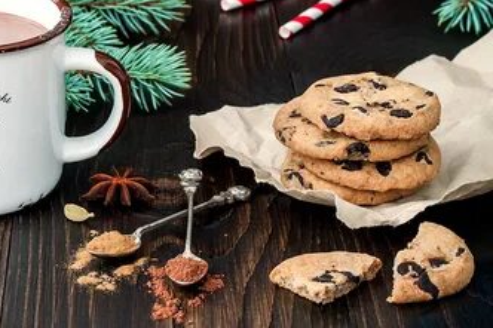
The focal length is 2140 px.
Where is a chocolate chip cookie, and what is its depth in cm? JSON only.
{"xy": [334, 141], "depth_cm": 87.3}
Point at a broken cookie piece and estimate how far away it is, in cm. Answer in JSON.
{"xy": [325, 273], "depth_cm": 84.0}
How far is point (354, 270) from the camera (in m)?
0.843
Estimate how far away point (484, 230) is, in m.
0.887
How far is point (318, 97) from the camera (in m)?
0.891
